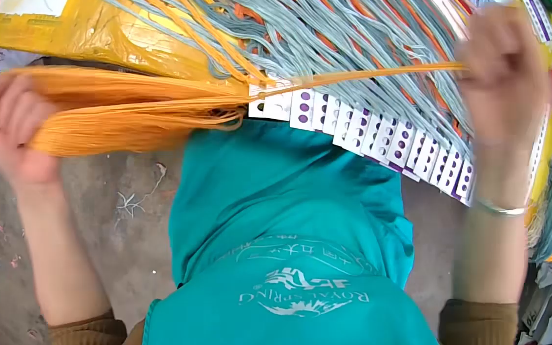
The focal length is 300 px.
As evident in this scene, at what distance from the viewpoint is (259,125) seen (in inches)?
19.46

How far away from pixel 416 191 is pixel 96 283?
1.07m

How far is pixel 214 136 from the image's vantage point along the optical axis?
48.2cm

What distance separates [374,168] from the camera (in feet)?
1.64

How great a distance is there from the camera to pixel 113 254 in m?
1.03

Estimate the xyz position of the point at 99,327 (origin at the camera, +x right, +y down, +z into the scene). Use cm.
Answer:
(-20.3, 18.4, 27.5)

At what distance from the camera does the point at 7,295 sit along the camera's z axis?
103.9 centimetres

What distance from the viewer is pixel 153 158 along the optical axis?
99.2cm

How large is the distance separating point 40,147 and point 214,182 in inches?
11.27

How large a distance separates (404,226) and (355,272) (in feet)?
0.79

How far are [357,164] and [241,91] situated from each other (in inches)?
10.29

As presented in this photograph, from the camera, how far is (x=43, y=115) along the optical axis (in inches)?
8.12

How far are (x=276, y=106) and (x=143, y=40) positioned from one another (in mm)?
186

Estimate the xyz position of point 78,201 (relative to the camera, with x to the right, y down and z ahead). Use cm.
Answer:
(-78.2, 11.2, 100.4)

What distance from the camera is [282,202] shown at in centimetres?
44.4

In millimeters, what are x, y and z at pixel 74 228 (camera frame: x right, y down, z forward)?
(-219, 61, 271)

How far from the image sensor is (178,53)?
0.33 meters
